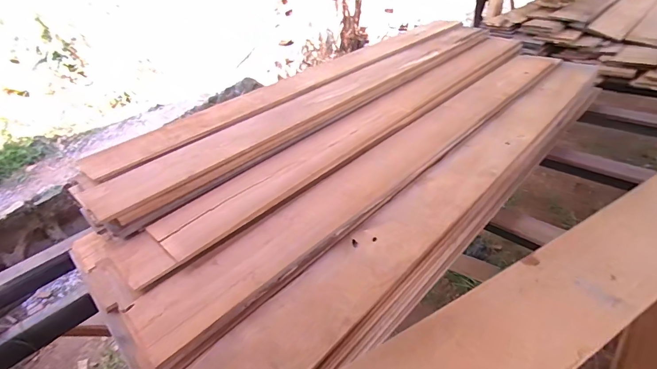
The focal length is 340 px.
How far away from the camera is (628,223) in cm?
79.9

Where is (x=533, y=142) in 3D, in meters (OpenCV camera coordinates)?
(0.773, -0.158, 1.270)

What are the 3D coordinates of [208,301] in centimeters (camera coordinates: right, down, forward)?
(-27.4, 26.8, 76.7)

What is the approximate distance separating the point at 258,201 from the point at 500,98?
44.81 inches

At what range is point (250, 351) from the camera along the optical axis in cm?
68.2

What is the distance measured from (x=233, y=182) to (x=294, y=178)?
192 millimetres

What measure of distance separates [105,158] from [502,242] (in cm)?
212.0

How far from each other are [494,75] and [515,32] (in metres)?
0.981

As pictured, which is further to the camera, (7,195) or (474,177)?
(7,195)

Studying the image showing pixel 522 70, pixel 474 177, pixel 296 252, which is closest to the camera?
pixel 296 252

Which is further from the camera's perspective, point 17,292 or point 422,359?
point 17,292

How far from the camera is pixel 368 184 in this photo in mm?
1071

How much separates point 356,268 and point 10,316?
2.285 m

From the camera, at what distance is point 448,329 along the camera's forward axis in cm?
60.3

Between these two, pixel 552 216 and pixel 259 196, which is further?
pixel 552 216

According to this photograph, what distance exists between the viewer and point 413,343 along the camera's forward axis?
1.900 ft

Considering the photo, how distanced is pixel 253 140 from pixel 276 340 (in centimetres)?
70.6

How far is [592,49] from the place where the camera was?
2.164 meters

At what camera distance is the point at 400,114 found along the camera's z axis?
4.579 ft

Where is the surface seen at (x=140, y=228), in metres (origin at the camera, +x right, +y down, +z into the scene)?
(-0.539, 0.125, 0.963)

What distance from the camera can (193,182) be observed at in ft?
3.474

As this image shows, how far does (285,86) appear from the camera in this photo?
5.199ft

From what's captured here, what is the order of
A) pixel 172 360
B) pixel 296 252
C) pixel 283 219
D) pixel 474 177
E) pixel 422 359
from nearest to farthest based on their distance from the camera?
pixel 422 359, pixel 172 360, pixel 296 252, pixel 283 219, pixel 474 177
